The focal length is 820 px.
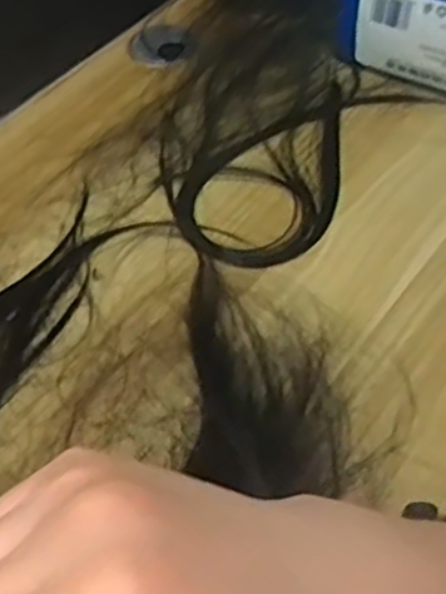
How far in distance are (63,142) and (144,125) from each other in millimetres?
67

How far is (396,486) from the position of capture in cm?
45.4

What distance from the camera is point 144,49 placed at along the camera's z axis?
72.0 cm

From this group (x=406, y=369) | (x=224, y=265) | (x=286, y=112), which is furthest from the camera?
(x=286, y=112)

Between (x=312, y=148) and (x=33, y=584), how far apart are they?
1.657ft

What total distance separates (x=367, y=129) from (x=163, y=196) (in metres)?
0.17

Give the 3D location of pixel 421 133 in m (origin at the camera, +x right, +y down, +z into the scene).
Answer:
(0.151, -0.125, 0.651)

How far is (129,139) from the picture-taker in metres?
0.63

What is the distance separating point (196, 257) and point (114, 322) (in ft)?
0.24

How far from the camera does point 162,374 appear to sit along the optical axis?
0.49 meters

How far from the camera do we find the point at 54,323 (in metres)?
0.53

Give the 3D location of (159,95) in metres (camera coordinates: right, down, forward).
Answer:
(-0.053, -0.164, 0.673)

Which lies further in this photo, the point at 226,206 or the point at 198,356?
the point at 226,206

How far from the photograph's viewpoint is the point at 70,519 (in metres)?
0.17

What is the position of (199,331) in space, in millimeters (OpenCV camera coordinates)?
(-15, 22, 512)

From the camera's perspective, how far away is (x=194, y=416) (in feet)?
1.55

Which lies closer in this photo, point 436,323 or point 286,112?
point 436,323

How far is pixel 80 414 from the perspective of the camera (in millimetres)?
479

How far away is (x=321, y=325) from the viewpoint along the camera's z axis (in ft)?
1.69

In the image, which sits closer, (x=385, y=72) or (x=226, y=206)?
(x=226, y=206)

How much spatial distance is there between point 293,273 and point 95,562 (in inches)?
15.45

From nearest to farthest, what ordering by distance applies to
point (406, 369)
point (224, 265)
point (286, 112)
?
point (406, 369) → point (224, 265) → point (286, 112)

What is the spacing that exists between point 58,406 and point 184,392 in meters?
0.08
